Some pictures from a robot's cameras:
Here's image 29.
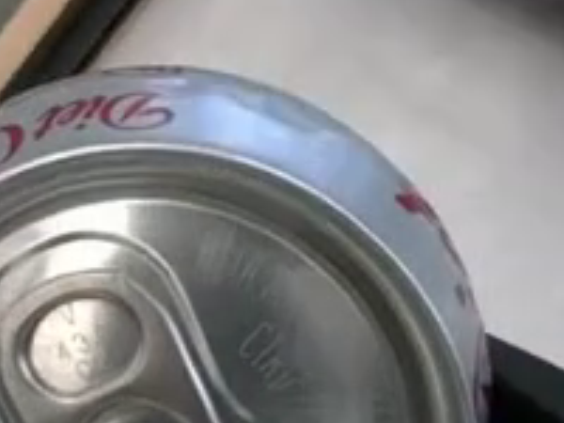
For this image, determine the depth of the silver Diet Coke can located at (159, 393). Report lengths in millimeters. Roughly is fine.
86 mm
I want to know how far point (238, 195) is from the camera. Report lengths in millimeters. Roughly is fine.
85 mm
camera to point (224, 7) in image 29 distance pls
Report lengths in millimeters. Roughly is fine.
413 mm
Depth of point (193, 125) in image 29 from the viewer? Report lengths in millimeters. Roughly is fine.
87 mm
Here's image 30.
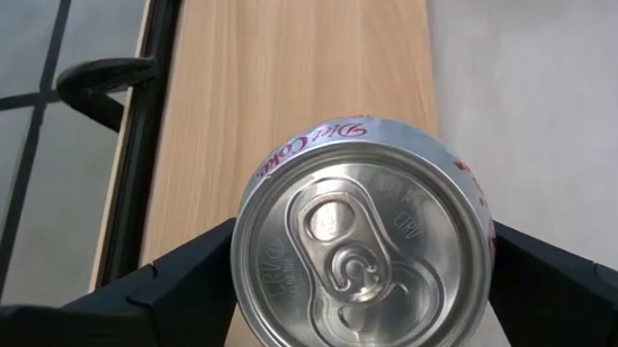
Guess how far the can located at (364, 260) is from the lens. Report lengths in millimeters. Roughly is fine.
82 mm
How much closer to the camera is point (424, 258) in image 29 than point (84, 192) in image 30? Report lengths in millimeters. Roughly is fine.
1312 mm
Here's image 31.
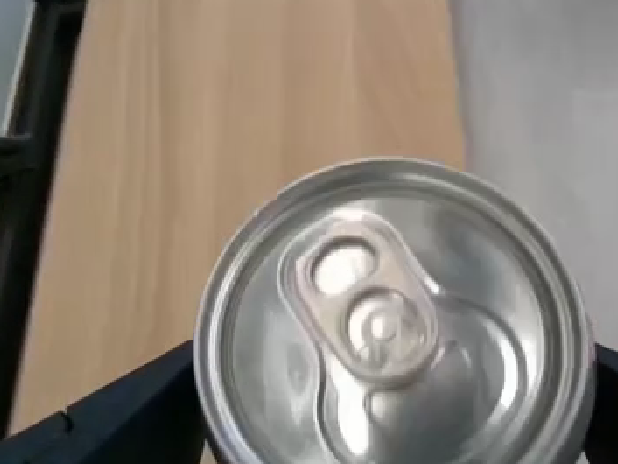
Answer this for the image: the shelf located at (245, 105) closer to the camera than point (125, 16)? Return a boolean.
True
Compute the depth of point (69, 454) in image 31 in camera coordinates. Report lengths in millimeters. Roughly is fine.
63 mm
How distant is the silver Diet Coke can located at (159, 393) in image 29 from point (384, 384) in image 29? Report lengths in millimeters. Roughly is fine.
21 mm
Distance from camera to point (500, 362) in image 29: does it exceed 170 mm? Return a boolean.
False
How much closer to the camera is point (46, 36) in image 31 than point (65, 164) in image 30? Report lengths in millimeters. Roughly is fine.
1106 mm
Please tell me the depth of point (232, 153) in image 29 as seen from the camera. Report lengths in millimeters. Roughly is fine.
85 mm
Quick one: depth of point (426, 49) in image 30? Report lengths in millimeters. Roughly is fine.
233 mm
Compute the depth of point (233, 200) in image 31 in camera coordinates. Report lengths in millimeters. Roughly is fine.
251 mm
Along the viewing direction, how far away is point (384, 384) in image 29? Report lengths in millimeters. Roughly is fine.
89 mm
